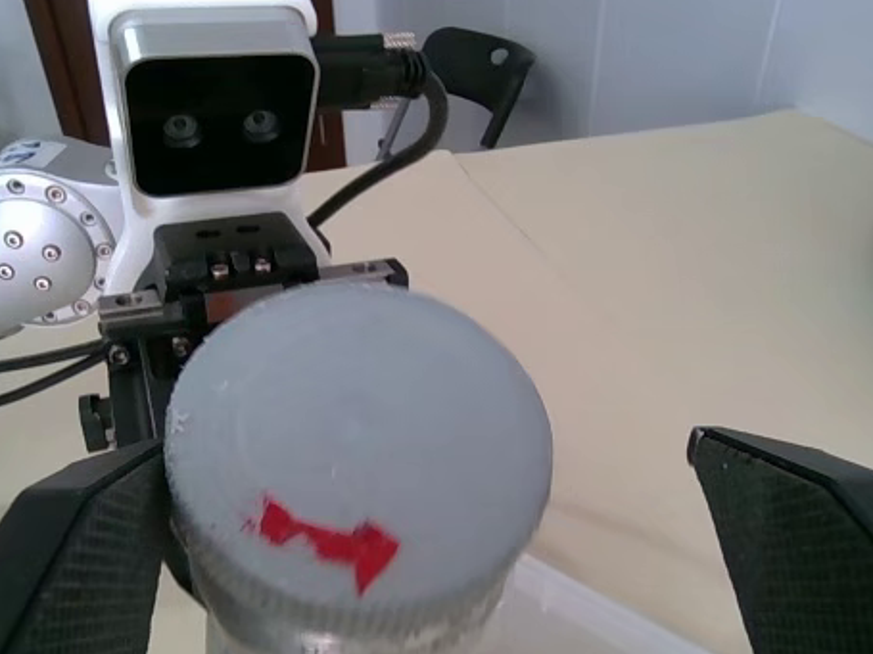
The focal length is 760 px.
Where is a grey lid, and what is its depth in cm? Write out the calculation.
Location: (357, 411)
Edges: (167, 458), (551, 458)
Apparent span = 551 − 167 = 384 px
Real span ≈ 4.6 cm
Depth = focal length × real span ÷ apparent span = 760 × 4.6 ÷ 384 = 9.1 cm
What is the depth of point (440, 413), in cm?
9.5
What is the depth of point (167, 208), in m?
0.185
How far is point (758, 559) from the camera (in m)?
0.086
